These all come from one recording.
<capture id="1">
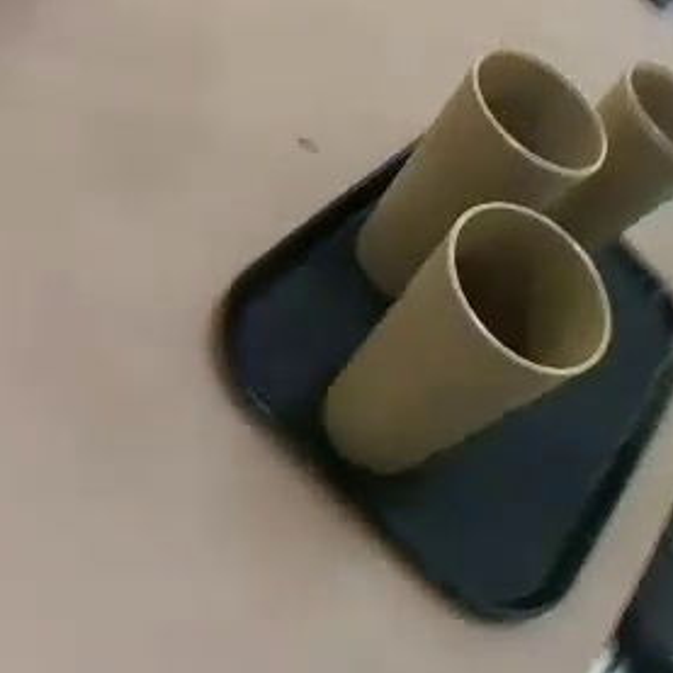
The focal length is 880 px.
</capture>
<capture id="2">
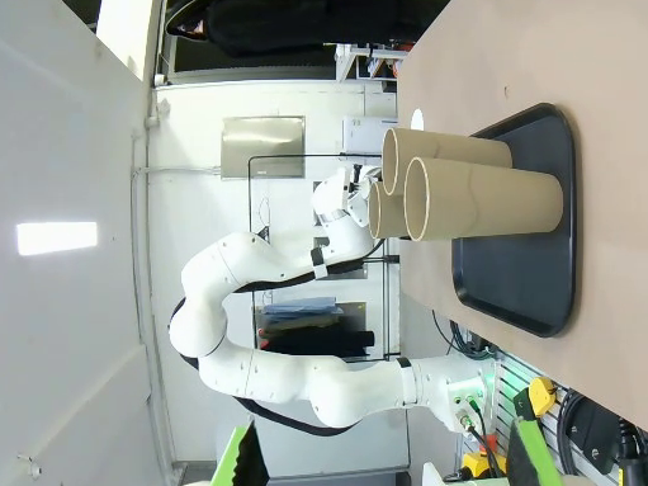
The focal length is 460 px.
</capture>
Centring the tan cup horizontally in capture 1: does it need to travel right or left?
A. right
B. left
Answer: B
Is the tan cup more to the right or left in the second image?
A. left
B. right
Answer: B
